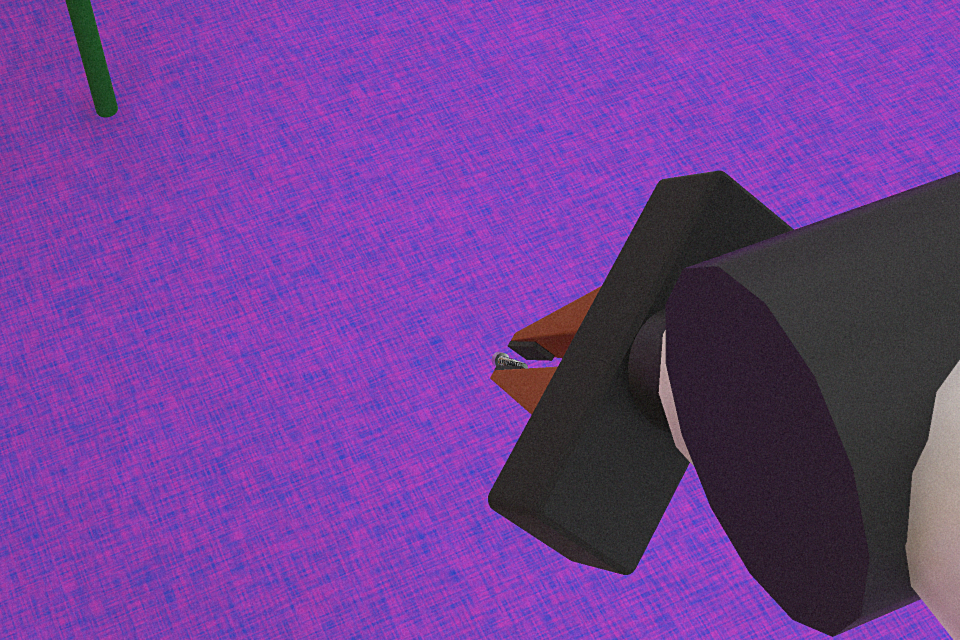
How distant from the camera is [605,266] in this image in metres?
1.82

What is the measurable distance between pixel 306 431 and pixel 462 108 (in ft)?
1.69

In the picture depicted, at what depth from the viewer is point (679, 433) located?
1.420 feet

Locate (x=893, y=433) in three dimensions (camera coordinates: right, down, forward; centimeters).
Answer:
(8.9, 2.4, 33.4)

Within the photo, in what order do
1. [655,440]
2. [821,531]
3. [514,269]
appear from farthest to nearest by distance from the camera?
[514,269] → [655,440] → [821,531]

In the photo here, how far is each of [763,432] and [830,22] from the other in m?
1.80

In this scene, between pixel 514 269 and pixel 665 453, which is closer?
pixel 665 453

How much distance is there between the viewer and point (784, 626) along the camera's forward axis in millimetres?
1553

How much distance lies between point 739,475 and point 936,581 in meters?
0.07

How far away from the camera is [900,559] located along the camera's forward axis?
0.34m

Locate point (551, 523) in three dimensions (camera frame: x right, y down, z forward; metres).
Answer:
(0.022, 0.062, 0.470)

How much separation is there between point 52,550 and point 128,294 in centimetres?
33.5

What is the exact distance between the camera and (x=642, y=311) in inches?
19.12

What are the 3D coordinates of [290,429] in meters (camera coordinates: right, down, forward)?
(-0.207, 0.119, 1.688)

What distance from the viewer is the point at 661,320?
1.556 ft

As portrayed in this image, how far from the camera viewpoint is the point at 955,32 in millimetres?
2065

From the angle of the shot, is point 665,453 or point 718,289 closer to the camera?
point 718,289

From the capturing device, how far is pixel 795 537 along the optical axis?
0.37 metres

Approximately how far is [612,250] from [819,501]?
4.904 ft

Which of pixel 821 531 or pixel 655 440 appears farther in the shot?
pixel 655 440

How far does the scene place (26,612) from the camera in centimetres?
155.7

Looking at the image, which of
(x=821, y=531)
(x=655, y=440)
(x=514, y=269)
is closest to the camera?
(x=821, y=531)

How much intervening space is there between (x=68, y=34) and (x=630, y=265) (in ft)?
5.56
